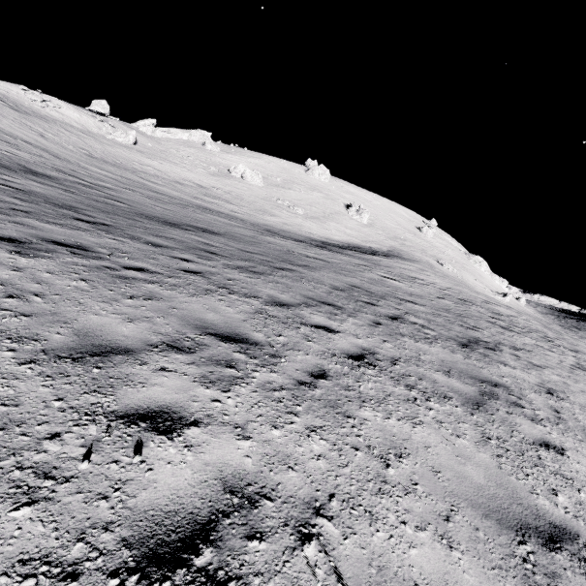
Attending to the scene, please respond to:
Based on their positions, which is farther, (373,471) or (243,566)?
(373,471)

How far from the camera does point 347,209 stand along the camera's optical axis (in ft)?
231

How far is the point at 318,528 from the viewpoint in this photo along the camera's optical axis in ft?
7.47

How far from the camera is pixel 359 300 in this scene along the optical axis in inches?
391

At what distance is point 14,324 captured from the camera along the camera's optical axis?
3.25 meters

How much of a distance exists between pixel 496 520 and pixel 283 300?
17.0ft

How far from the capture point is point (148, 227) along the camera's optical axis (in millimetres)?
10926

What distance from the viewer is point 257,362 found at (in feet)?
13.7

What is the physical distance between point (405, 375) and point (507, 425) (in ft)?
5.61

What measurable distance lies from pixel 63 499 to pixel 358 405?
10.2 feet

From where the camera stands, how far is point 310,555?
2082 millimetres

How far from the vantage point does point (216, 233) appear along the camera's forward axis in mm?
14778

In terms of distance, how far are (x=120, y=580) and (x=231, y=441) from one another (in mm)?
1196

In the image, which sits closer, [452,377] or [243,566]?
[243,566]

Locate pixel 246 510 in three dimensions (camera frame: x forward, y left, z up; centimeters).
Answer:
(222, 33, -157)

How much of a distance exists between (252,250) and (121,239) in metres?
5.81

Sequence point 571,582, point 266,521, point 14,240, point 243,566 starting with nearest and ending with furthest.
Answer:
1. point 243,566
2. point 266,521
3. point 571,582
4. point 14,240

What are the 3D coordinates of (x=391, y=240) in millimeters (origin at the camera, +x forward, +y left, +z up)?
(62914, -20199, 10618)

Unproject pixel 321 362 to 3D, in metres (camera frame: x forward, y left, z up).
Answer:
(4.83, -0.45, -1.09)

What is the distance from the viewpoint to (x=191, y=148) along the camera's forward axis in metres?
70.2

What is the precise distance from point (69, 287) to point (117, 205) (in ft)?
36.1

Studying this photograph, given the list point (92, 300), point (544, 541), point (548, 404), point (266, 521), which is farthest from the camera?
point (548, 404)

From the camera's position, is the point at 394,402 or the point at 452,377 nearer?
the point at 394,402
